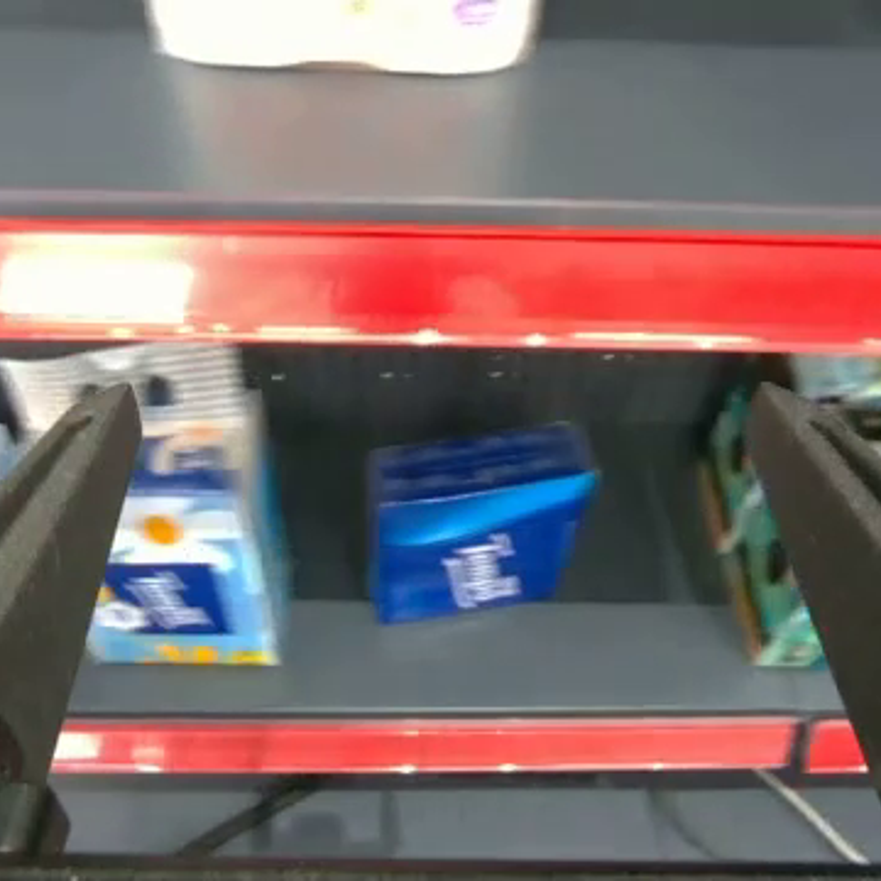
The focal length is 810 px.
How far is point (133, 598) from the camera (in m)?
0.538
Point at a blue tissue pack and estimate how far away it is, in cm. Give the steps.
Location: (483, 512)
Edge pixels: (370, 538), (585, 508)
Apparent size = sqrt((585 - 370)^2 + (538 - 508)^2) = 217 px
Real size ≈ 15.4 cm
Distance = focal length * real size / apparent size = 810 * 15.4 / 217 = 57.5 cm
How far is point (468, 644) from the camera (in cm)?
62.7
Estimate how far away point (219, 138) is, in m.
0.303
